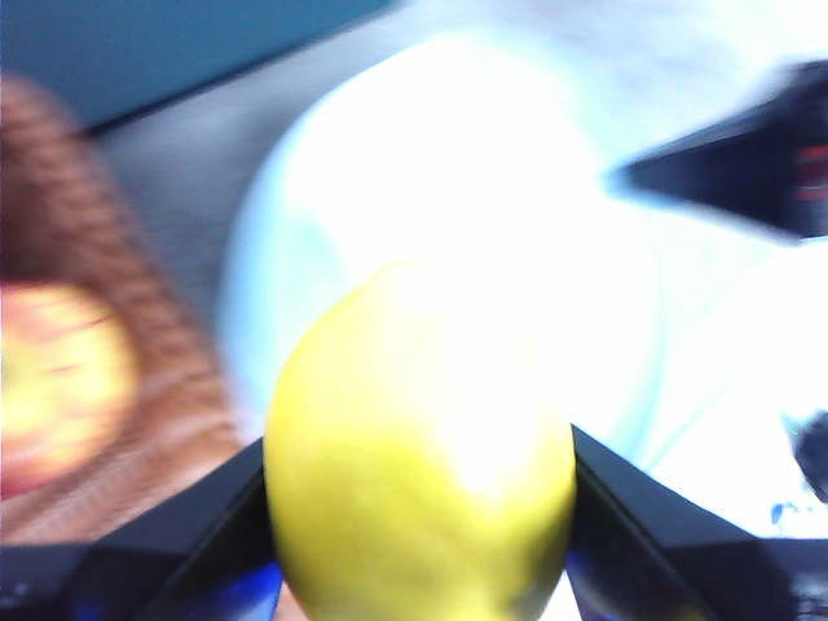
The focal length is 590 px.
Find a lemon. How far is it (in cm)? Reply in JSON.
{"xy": [421, 456], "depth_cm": 8.1}
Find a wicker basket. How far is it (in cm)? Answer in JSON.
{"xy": [70, 232], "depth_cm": 22.2}
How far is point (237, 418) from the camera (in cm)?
22.5
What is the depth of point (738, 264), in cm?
44.5
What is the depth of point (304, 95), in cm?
32.3
